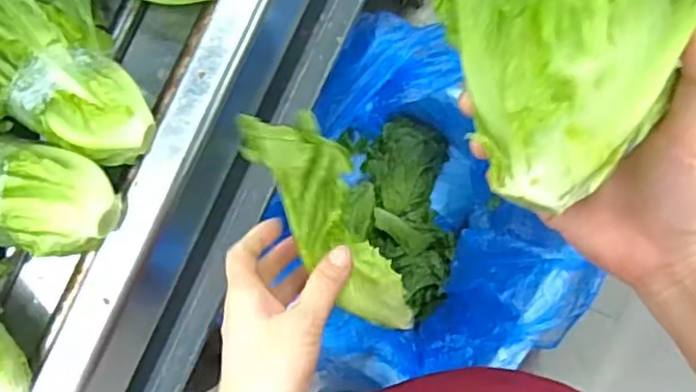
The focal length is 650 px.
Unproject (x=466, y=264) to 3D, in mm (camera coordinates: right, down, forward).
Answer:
(182, 105, 1009)

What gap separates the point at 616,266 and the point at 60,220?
377 millimetres

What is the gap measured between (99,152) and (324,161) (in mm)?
210

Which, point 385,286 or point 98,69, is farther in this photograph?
point 98,69

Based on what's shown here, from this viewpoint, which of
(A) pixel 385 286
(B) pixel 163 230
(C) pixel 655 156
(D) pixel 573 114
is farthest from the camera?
(B) pixel 163 230

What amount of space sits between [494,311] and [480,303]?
3.0cm

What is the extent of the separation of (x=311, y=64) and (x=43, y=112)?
1.068 feet

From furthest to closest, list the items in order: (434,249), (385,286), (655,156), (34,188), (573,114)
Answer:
1. (434,249)
2. (34,188)
3. (385,286)
4. (655,156)
5. (573,114)

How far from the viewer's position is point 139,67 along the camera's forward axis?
589mm

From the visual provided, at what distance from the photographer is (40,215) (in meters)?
0.47

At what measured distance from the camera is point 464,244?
1.00 metres

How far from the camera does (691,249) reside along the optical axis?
0.29 metres

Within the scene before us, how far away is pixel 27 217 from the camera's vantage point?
470 millimetres

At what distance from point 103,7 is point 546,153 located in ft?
1.48

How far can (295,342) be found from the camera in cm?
32.4

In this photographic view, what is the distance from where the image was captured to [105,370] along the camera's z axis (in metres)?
0.55

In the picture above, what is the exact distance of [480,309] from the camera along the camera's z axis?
98.2 centimetres

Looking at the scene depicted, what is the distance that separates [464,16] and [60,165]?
32.5 centimetres

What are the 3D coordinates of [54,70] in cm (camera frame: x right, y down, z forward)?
(-21.6, -9.2, 47.6)

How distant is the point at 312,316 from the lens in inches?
13.08

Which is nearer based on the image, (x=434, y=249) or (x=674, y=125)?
(x=674, y=125)

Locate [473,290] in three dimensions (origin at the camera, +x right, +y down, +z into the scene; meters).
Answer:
(0.191, 0.144, 0.996)

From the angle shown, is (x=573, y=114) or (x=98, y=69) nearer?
(x=573, y=114)
